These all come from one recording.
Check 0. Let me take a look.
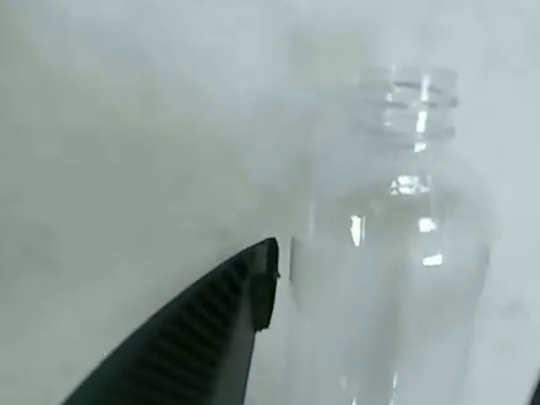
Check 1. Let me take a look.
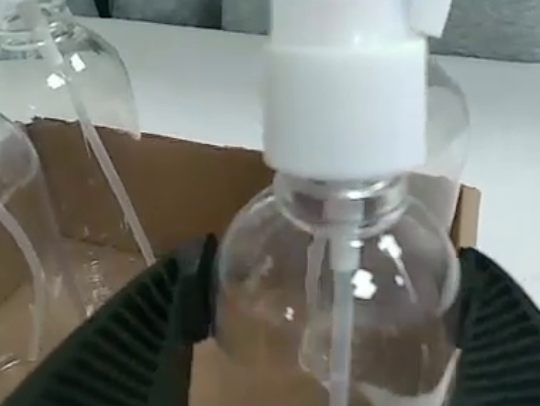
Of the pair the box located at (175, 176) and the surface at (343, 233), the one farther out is the box located at (175, 176).
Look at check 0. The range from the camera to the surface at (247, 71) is 13 centimeters.
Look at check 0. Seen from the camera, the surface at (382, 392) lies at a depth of 15 centimeters.
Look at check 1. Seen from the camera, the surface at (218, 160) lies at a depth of 21 centimeters.
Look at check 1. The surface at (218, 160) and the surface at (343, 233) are 11 centimeters apart.
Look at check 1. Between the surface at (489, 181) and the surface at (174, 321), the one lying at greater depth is the surface at (489, 181).
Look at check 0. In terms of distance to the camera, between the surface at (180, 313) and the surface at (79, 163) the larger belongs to the surface at (79, 163).
